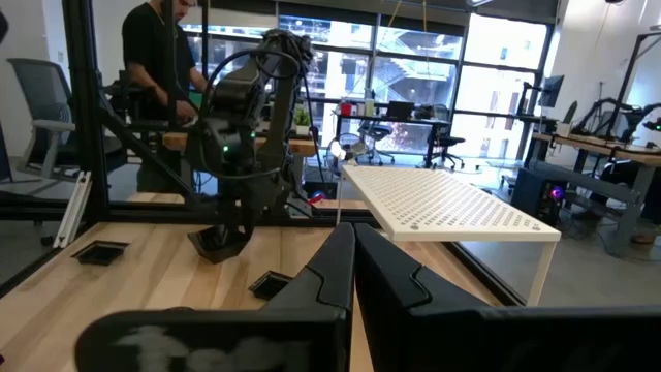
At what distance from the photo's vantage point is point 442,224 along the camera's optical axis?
424 millimetres

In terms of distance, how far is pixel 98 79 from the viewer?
0.628 meters

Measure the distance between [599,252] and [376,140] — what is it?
271.1cm

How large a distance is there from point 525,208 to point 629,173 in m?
0.869

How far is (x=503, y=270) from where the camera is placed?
2.360 meters

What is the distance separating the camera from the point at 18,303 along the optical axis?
1.434 ft

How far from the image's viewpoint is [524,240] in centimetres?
42.3

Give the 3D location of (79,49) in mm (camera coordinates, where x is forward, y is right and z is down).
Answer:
(594, -447, -240)

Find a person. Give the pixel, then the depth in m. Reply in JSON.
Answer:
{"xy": [155, 62], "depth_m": 1.813}

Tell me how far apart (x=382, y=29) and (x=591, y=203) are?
3144 millimetres

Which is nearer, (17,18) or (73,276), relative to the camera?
(73,276)

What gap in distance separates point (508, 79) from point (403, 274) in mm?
5484

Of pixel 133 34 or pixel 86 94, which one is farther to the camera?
pixel 133 34

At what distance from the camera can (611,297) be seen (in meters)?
2.132

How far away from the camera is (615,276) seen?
241.1cm

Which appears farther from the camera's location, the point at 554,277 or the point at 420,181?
the point at 554,277

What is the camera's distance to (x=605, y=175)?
10.275 feet

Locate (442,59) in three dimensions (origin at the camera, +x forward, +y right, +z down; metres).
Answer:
(4.628, 1.575, -1.716)
